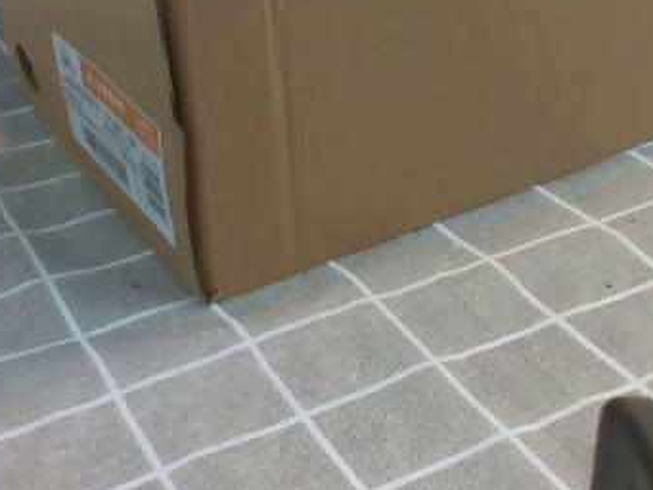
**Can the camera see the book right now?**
no

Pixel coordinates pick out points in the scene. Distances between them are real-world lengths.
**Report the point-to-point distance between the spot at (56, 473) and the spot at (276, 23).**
0.16 m

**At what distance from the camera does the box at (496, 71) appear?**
0.43 m

